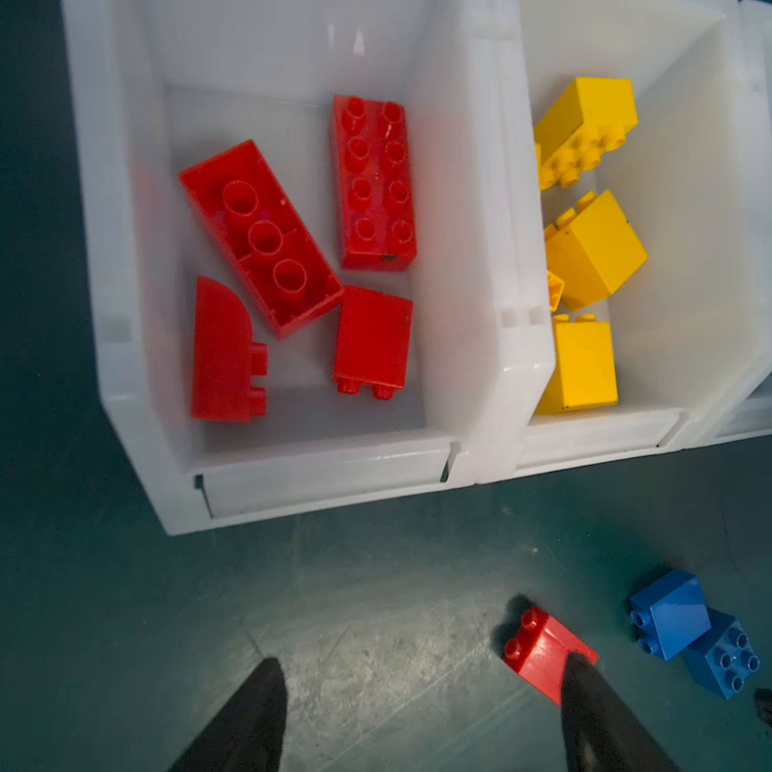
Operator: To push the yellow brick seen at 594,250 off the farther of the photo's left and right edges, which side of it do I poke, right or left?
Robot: Right.
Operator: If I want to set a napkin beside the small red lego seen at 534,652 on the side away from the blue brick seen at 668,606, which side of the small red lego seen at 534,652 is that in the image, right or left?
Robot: Left.
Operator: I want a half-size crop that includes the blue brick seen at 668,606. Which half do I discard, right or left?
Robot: Left.
